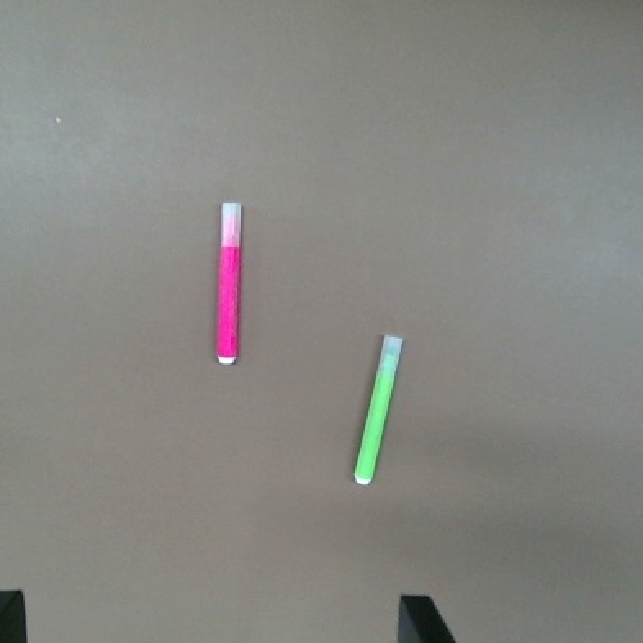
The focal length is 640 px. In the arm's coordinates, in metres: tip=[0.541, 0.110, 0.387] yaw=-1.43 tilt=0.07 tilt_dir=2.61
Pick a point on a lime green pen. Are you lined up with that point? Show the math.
Lime green pen: pixel (393, 344)
Where the gripper would land: (262, 374)
Offset right in the image ≈ 0.111 m
Offset up in the image ≈ 0.026 m
Image right, in the arm's axes = (cos(yaw), sin(yaw)) = (cos(-1.43), sin(-1.43)) = (0.140, -0.990)
Image up, in the arm's axes = (-sin(yaw), cos(yaw)) = (0.990, 0.140)
Move = offset right × image right + offset up × image up = 0.111 × (0.140, -0.990) + 0.026 × (0.990, 0.140) = (0.041, -0.106) m
Target = tip + move = (0.541, 0.110) + (0.041, -0.106) = (0.582, 0.004) m
Distance to move = √(0.041² + (-0.106)²) = 0.114 m
Lined up (within 0.02 m)? 0.114 ≥ 0.02, so no
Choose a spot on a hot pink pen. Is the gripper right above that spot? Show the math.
Hot pink pen: pixel (229, 210)
Where the gripper would land: (262, 374)
Offset right in the image ≈ -0.025 m
Offset up in the image ≈ 0.137 m
Image right, in the arm's axes = (cos(yaw), sin(yaw)) = (cos(-1.43), sin(-1.43)) = (0.140, -0.990)
Image up, in the arm's axes = (-sin(yaw), cos(yaw)) = (0.990, 0.140)
Move = offset right × image right + offset up × image up = -0.025 × (0.140, -0.990) + 0.137 × (0.990, 0.140) = (0.132, 0.044) m
Target = tip + move = (0.541, 0.110) + (0.132, 0.044) = (0.673, 0.154) m
Distance to move = √(0.132² + 0.044²) = 0.139 m
Lined up (within 0.02 m)? 0.139 ≥ 0.02, so no
